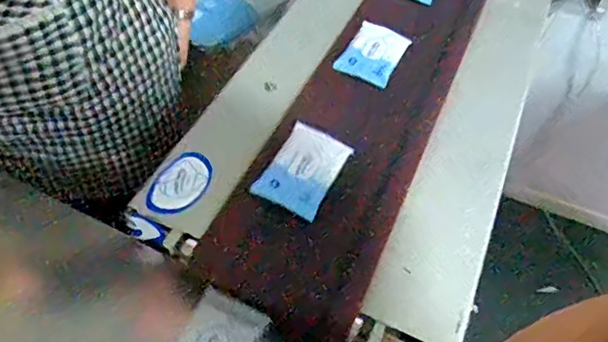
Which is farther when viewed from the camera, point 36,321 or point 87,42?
point 36,321

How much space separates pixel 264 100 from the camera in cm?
84.5

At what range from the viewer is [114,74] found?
0.77 metres

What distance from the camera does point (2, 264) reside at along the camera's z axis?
76.6 centimetres

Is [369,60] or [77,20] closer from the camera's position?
[77,20]

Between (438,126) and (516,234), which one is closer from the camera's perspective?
(516,234)

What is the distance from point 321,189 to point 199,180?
0.16 meters

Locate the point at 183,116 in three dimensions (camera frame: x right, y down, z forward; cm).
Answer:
(-22.1, -10.0, 97.7)

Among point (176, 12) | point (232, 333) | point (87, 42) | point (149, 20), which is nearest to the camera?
point (232, 333)

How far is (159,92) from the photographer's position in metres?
0.86

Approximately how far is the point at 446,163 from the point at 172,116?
0.47 meters

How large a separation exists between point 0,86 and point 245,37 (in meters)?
1.02

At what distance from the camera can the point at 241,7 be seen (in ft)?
5.27

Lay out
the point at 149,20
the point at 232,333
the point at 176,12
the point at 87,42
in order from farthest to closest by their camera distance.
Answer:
the point at 176,12
the point at 149,20
the point at 87,42
the point at 232,333

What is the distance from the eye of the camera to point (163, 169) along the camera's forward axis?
2.361 ft

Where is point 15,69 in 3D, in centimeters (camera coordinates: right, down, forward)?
(-36.7, -12.9, 67.9)

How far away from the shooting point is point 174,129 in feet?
3.10

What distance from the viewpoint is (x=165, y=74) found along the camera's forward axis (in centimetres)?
86.4

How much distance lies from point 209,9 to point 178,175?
0.98 meters

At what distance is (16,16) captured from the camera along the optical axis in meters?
0.63

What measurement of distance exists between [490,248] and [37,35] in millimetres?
630

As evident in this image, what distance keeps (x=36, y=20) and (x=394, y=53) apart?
55.9 cm

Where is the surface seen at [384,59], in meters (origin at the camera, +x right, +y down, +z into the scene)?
(0.137, -0.190, 0.909)
